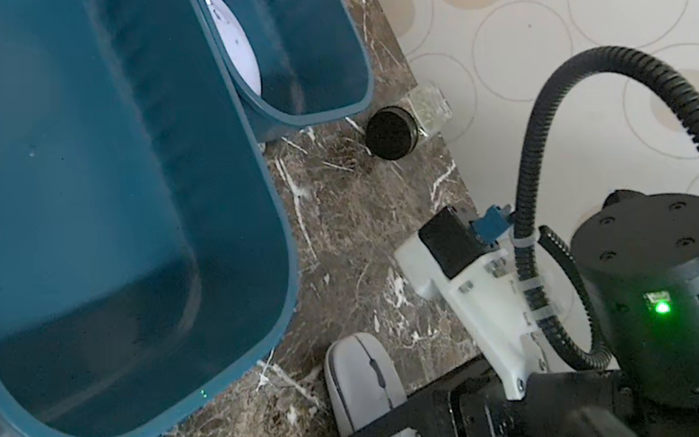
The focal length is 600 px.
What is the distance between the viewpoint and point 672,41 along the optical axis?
2.012ft

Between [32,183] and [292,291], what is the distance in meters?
0.130

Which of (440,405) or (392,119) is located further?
(392,119)

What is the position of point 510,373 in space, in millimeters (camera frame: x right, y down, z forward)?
(75, 68, 331)

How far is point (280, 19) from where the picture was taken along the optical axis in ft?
1.520

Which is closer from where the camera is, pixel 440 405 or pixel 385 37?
pixel 440 405

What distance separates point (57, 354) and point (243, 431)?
11.1 cm

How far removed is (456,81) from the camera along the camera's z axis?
721mm

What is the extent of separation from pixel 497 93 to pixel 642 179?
160 millimetres

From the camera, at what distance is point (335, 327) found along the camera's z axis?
0.419 m

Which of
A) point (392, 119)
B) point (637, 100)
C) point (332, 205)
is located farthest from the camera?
point (637, 100)

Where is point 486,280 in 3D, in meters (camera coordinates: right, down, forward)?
(0.068, 0.027, 0.340)

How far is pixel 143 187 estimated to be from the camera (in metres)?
0.313

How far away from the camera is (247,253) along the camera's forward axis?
1.016ft

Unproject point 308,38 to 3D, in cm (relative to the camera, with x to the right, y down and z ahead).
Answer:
(-3.3, -13.3, 45.9)

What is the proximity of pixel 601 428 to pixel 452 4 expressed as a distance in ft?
2.170

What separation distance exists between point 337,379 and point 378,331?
0.084m

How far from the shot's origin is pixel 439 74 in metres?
0.727

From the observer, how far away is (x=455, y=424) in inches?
12.73

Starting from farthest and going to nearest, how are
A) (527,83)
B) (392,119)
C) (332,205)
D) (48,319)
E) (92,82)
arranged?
1. (527,83)
2. (392,119)
3. (332,205)
4. (92,82)
5. (48,319)

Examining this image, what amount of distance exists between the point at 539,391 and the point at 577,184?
40.5cm

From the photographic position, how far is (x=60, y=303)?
0.264m

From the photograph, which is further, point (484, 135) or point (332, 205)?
point (484, 135)
